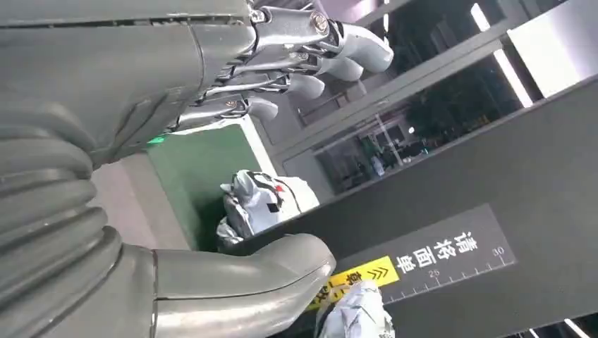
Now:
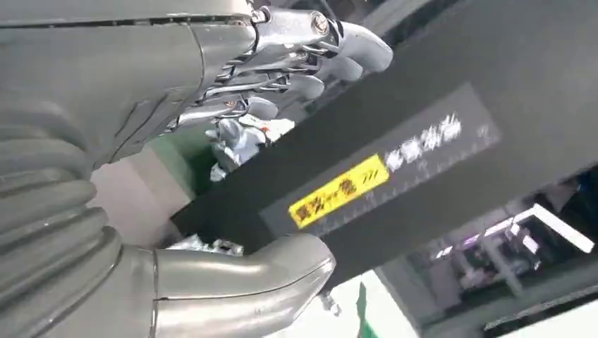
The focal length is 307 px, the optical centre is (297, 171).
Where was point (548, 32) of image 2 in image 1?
[569, 171]
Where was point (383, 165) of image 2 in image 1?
[394, 266]
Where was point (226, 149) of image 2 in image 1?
[238, 206]
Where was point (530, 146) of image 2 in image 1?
[546, 275]
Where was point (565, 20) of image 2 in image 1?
[584, 163]
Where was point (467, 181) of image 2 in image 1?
[478, 298]
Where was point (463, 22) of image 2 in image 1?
[487, 147]
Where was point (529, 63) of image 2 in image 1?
[548, 196]
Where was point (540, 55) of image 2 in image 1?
[560, 190]
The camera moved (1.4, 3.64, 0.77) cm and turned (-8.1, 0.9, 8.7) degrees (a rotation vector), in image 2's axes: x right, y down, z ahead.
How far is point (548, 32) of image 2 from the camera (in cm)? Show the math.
Same point in image 1: (569, 171)
Lens distortion: small
With the camera's turn undone = (569, 171) rotated by (8.1, -0.9, -8.7) degrees = (559, 86)
Parallax in y = 86 − 32 = 54 px
Pixels from centre = 86 − 171 = -85 px
Depth = (focal length × move down − pixels from centre × move ahead) / parallax = (307 × 3.64 − (-85) × 0.77) / 54 = (1117.48 − (-65.45)) / 54 = 1182.93 / 54 = 21.9 cm
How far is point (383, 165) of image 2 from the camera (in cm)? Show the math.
Same point in image 1: (394, 266)
Lens distortion: small
With the camera's turn undone = (394, 266) rotated by (8.1, -0.9, -8.7) degrees = (396, 205)
Parallax in y = 205 − 165 = 40 px
Pixels from centre = 205 − 171 = 34 px
Depth = (focal length × move down − pixels from centre × move ahead) / parallax = (307 × 3.64 − 34 × 0.77) / 40 = (1117.48 − 26.18) / 40 = 1091.3 / 40 = 27.3 cm
